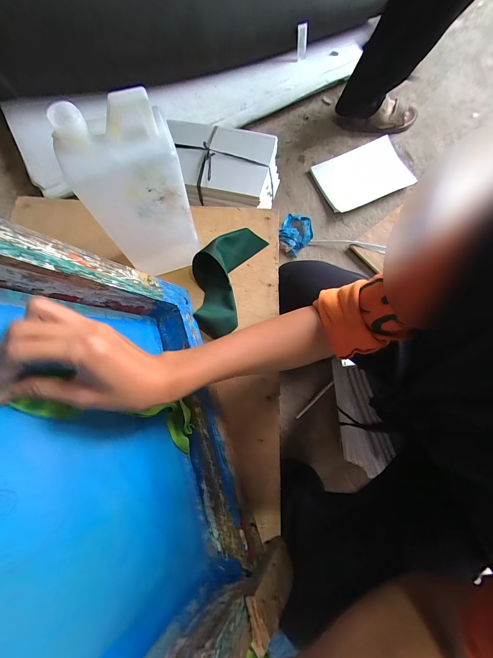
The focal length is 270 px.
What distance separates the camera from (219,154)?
0.631 meters

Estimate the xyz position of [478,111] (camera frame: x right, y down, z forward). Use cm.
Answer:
(92.6, -86.9, 108.6)

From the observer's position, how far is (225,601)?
24.4 centimetres

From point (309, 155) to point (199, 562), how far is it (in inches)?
45.27

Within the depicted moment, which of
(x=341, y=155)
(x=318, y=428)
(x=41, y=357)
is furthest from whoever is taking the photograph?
(x=341, y=155)

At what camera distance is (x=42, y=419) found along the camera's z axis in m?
0.203

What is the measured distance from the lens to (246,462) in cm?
34.6

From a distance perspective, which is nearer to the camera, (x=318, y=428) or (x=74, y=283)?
(x=74, y=283)

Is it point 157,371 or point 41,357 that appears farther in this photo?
point 157,371

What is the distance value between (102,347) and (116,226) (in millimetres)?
161

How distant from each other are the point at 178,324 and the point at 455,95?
1.520m

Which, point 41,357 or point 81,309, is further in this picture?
point 81,309

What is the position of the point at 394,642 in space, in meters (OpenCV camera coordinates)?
(0.122, 0.259, 0.225)

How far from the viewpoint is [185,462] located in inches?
12.09

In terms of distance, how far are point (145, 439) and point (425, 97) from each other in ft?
5.092

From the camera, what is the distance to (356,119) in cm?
101.0

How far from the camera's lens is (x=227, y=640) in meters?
0.213

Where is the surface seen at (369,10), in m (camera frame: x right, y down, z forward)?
(0.671, -1.730, 1.477)

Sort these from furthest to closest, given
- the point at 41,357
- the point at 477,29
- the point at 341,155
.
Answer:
the point at 477,29 → the point at 341,155 → the point at 41,357

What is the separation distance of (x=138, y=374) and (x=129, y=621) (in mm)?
176

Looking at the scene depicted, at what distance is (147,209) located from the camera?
0.285 metres

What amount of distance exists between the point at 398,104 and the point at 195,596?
147.6 cm

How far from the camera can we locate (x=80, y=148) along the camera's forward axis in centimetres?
21.8
